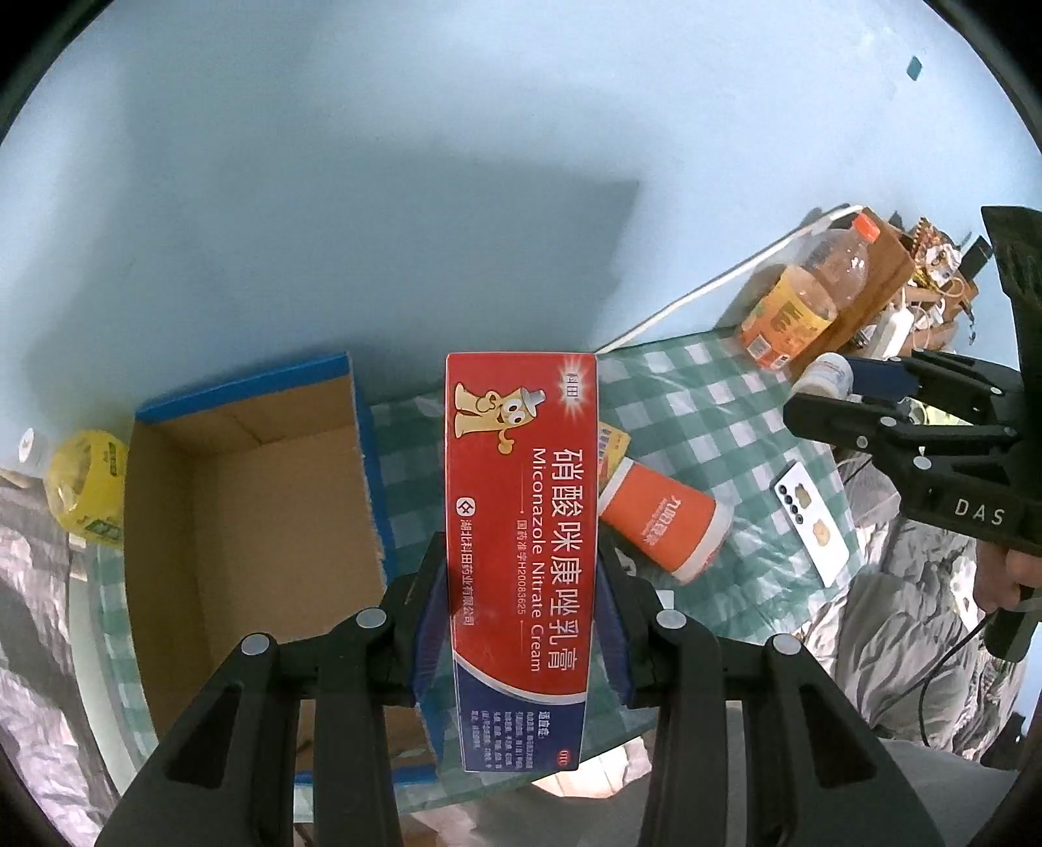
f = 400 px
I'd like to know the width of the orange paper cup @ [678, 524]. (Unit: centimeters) About 6.4 cm
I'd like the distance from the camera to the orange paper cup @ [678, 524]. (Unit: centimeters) About 29.7 cm
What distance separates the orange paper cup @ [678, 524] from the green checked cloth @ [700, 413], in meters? About 0.179 m
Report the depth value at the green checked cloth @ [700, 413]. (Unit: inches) About 16.7 in
